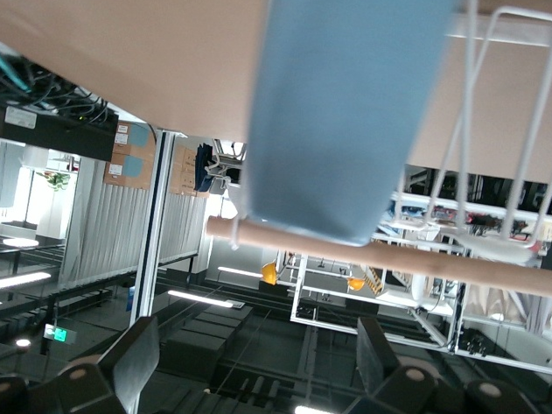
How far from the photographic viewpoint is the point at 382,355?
0.384 ft

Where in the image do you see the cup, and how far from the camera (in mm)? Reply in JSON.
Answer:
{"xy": [346, 109], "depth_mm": 119}

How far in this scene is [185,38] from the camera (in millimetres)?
345

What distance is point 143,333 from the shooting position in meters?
0.135

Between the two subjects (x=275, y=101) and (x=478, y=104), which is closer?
(x=275, y=101)

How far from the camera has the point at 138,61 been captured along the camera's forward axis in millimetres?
433

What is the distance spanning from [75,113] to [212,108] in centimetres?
30.6

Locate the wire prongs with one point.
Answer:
(531, 138)

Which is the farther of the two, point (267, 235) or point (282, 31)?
point (267, 235)

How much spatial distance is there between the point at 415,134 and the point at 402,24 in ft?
0.122

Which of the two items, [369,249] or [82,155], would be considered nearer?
[369,249]

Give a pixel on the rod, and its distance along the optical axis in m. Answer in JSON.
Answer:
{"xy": [451, 263], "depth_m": 0.170}

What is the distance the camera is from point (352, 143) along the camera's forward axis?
123mm

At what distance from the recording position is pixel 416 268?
17.2 cm

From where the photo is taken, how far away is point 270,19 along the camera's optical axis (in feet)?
0.389

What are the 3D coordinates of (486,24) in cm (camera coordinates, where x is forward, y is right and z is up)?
(23.3, 14.7, 12.7)

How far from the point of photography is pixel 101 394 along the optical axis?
0.300 feet

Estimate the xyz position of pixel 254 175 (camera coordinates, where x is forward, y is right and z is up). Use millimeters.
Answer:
(131, -8, 12)

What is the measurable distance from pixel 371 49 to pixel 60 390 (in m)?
0.144

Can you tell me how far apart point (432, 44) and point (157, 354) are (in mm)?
165
